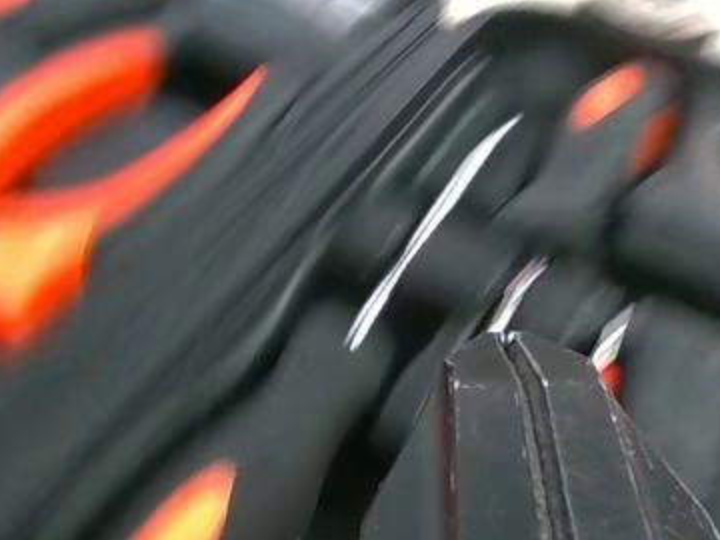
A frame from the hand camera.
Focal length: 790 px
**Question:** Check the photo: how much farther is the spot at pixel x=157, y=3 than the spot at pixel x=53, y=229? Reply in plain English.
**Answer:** 6.3 centimeters behind.

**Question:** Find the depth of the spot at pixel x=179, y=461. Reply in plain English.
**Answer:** The depth is 11.6 centimeters.

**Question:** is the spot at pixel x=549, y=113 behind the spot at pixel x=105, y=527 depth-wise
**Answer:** Yes

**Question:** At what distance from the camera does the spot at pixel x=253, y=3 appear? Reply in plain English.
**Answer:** The camera is 21.1 centimeters from the spot at pixel x=253, y=3.

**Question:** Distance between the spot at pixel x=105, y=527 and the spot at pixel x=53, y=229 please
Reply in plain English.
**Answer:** Just about 5.7 centimeters.

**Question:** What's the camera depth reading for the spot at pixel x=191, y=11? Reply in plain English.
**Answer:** The spot at pixel x=191, y=11 sits about 20.4 centimeters away.

